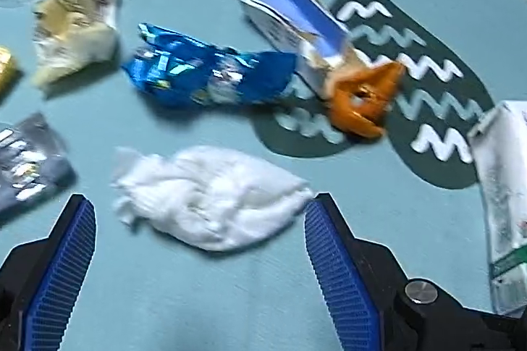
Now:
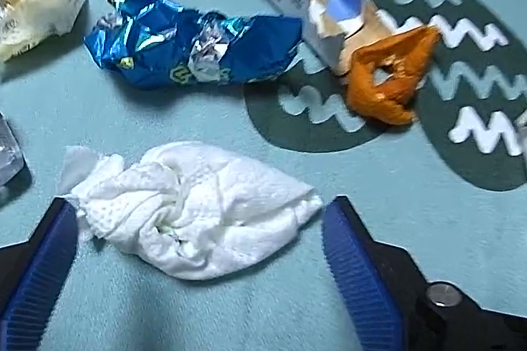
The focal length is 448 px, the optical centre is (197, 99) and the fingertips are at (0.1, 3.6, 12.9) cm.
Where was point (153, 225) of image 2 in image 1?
[185, 205]
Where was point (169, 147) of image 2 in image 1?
[196, 149]
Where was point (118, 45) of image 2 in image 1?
[156, 70]
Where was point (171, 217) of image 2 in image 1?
[198, 200]
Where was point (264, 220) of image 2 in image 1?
[268, 205]
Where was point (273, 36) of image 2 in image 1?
[274, 68]
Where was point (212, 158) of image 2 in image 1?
[229, 157]
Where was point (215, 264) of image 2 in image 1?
[231, 238]
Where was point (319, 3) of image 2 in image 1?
[309, 43]
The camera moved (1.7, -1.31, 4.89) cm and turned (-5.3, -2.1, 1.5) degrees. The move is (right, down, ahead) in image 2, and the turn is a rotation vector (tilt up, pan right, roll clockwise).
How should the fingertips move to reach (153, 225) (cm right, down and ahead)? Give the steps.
Match in image 1: (185, 205)
Lens distortion: small
With the camera's turn undone = (185, 205) rotated by (5.3, 2.1, -1.5) degrees = (204, 162)
Parallax in y = 162 - 225 = -63 px
Pixels from centre = 162 - 99 = 63 px
Depth = (focal length × move down - pixels from centre × move ahead) / parallax = (448 × (-1.31) - 63 × 4.89) / (-63) = (-586.88 - 308.07) / (-63) = -894.95 / (-63) = 14.2 cm
Right of the camera = (x - centre x) × depth / focal length = (153 - 197) × 14.2 / 448 = -1.4 cm
Down from the camera = (y - centre y) × depth / focal length = (225 - 99) × 14.2 / 448 = 4.0 cm
Offset = (right, down, depth) - fingertips = (-1.4, 4.0, 14.2) - (0.1, 3.6, 12.9) = (-1.5, 0.4, 1.3) cm
Would the fingertips close on that exact spot? maybe
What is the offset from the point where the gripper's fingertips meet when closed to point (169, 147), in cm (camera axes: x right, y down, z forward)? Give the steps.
Match in image 1: (196, 149)
Lens distortion: small
With the camera's turn undone = (196, 149) rotated by (5.3, 2.1, -1.5) degrees = (213, 107)
Parallax in x = 213 - 169 = 44 px
Pixels from centre = 213 - 197 = 16 px
Depth = (focal length × move right - pixels from centre × move ahead) / parallax = (448 × 1.7 - 16 × 4.89) / 44 = (761.6 - 78.24) / 44 = 683.36 / 44 = 15.5 cm
Right of the camera = (x - centre x) × depth / focal length = (169 - 197) × 15.5 / 448 = -1.0 cm
Down from the camera = (y - centre y) × depth / focal length = (147 - 99) × 15.5 / 448 = 1.7 cm
Offset = (right, down, depth) - fingertips = (-1.0, 1.7, 15.5) - (0.1, 3.6, 12.9) = (-1.1, -1.9, 2.6) cm
Would the fingertips close on that exact spot? no
